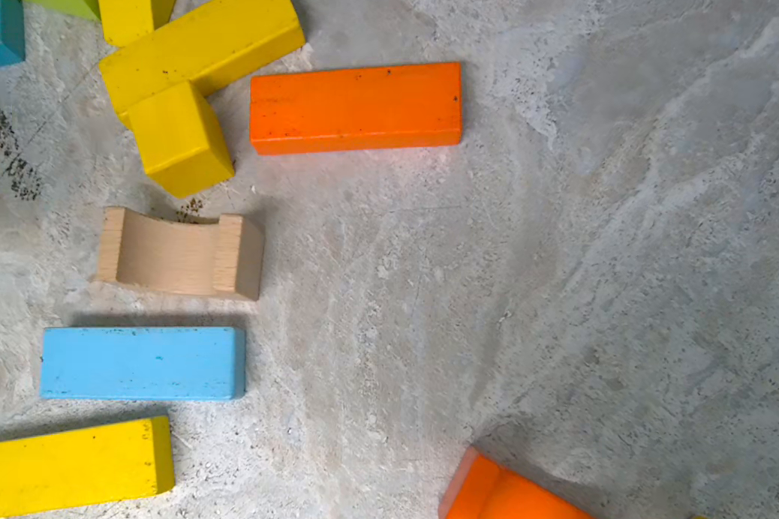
Please say whether the blue block at 167,362 appears left or right of the orange arch block at 497,512 in the photo. Left.
If the blue block at 167,362 is your reference, is the orange arch block at 497,512 up or down in this image? Down.
Imagine someone sliding the long yellow bar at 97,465 over to the orange arch block at 497,512. Right or left, in the image? Right.
